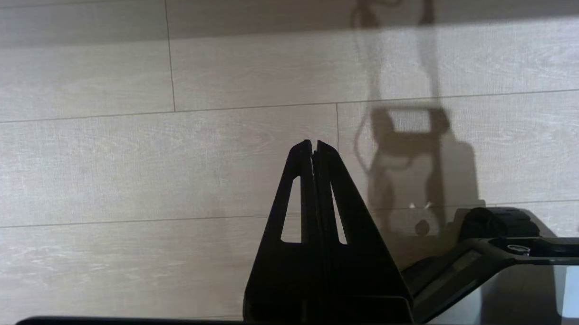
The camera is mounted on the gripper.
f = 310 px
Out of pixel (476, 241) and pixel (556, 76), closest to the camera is pixel (476, 241).
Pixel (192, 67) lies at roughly 54.3cm from the camera.
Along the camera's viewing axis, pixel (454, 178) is 56.1cm out.
